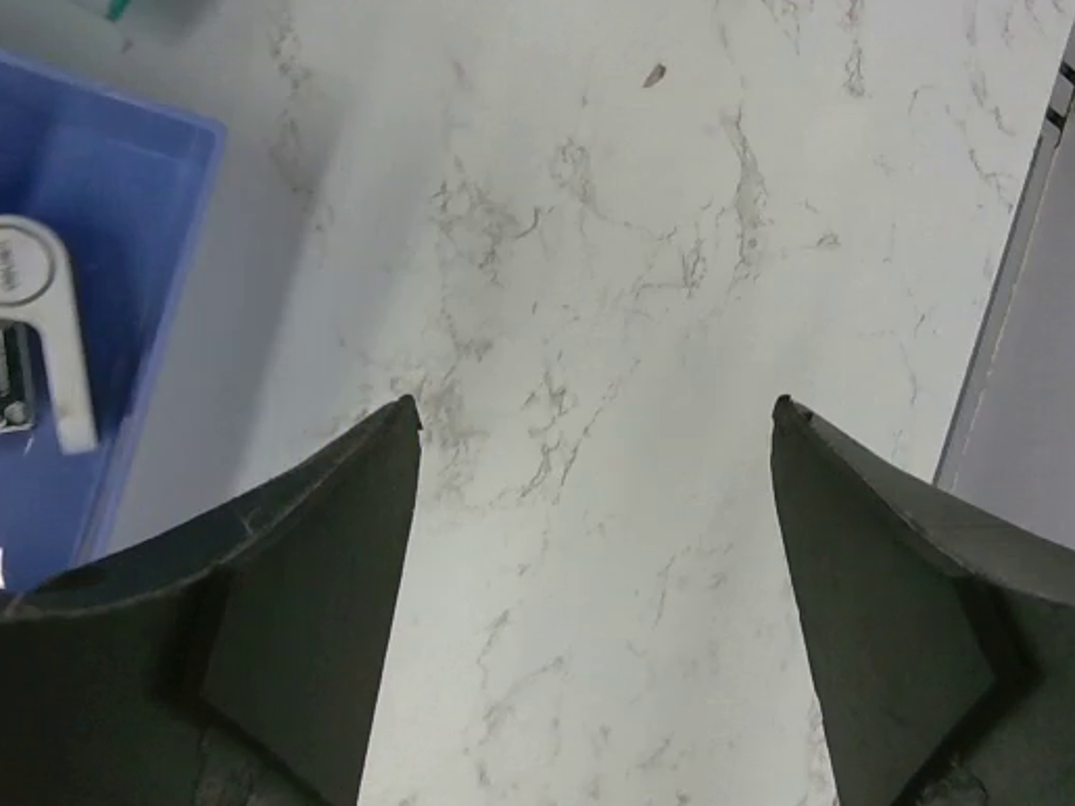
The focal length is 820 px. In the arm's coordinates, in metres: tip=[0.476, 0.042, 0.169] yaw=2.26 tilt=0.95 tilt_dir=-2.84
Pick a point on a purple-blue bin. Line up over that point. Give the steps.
Purple-blue bin: pixel (49, 147)
Spot straight below the gripper: (391, 364)
Error right in the picture ~ -0.098 m
Error up in the picture ~ 0.067 m
Picture right, in the arm's axes = (cos(yaw), sin(yaw)) = (cos(2.26), sin(2.26)) = (-0.636, 0.772)
Picture up, in the arm's axes = (-sin(yaw), cos(yaw)) = (-0.772, -0.636)
Move = error right * picture right + error up * picture up = -0.098 * (-0.636, 0.772) + 0.067 * (-0.772, -0.636) = (0.011, -0.118) m
Target = tip + move = (0.476, 0.042) + (0.011, -0.118) = (0.487, -0.076) m
Length of the move = sqrt(0.011**2 + (-0.118)**2) = 0.119 m
Lined up to begin with (within 0.02 m)? 0.119 >= 0.02, so no
